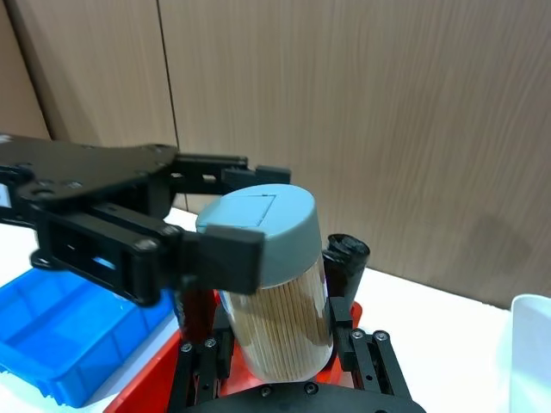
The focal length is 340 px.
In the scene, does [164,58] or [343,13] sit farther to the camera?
[164,58]

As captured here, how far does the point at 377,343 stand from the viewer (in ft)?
0.434

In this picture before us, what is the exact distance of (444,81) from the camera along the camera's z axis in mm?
403

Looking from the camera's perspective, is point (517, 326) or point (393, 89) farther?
point (393, 89)

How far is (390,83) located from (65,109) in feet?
2.348

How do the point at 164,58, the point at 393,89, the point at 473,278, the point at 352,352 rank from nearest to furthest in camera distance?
the point at 352,352 < the point at 393,89 < the point at 473,278 < the point at 164,58

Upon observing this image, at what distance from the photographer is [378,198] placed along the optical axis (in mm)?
512

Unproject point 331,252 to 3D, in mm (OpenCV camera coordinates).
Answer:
(59, 47, 350)

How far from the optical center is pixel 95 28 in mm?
624

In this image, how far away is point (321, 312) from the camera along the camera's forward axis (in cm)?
13.6

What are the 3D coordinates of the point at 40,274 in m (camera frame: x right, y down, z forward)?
(-0.321, 0.094, 0.462)

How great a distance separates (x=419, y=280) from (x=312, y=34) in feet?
1.328

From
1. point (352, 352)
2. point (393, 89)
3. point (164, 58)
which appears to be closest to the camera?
point (352, 352)

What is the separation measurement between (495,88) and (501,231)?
18.8 centimetres

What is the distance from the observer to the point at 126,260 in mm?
96

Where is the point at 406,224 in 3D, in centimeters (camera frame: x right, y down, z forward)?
(20.0, 2.7, 51.0)

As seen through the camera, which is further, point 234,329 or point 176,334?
point 176,334

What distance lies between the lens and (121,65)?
0.634 meters

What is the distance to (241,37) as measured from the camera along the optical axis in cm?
50.0

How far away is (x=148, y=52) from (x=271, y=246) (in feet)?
1.977

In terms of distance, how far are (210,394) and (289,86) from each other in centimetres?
45.5

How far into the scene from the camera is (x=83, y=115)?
2.466 feet

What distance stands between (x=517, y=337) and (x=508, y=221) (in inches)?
5.74
